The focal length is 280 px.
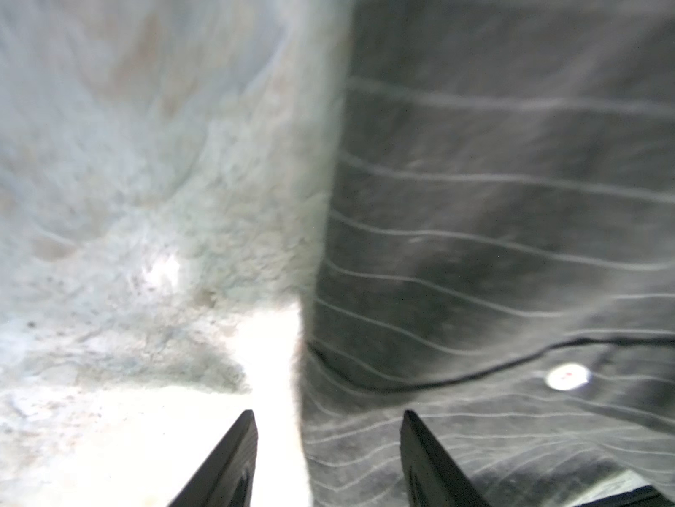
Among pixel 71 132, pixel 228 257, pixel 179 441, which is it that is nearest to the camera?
pixel 71 132

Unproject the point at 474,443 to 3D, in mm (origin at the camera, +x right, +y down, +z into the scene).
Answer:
(62, 81, 130)

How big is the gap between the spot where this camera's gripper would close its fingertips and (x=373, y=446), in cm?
4.3

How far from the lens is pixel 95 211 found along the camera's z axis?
0.062 meters

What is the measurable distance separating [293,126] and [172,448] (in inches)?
4.65

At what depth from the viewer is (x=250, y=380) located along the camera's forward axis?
0.322 feet

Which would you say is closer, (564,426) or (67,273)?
(67,273)

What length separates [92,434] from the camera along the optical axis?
9.2 centimetres

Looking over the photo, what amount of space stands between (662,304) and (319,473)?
141mm

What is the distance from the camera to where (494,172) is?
0.183 feet

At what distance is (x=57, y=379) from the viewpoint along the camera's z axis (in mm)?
79

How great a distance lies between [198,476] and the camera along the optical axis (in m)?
0.063

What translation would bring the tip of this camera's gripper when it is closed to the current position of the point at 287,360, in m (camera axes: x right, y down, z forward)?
(-0.014, -0.018, 0.005)

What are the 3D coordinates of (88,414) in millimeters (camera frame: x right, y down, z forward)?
(-80, 48, 88)

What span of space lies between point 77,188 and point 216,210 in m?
0.028

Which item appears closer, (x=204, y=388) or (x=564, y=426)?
(x=204, y=388)

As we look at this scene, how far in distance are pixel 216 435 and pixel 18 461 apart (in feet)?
0.203

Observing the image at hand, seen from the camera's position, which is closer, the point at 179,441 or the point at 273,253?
the point at 273,253

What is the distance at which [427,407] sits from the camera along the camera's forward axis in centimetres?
11.0

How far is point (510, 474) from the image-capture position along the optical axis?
0.523 feet

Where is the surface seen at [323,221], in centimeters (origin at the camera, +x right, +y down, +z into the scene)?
(-0.4, -0.8, 7.7)

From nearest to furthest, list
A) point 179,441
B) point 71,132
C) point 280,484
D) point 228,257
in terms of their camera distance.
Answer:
1. point 71,132
2. point 228,257
3. point 179,441
4. point 280,484

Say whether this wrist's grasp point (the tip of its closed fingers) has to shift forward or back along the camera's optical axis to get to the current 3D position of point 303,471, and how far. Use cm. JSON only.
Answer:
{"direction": "forward", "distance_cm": 4.2}

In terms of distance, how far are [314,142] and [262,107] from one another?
13 millimetres

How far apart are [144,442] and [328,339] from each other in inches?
3.05

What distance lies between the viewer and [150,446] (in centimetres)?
10.2

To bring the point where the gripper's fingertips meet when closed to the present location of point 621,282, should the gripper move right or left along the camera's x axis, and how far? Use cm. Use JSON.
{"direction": "right", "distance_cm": 6.6}
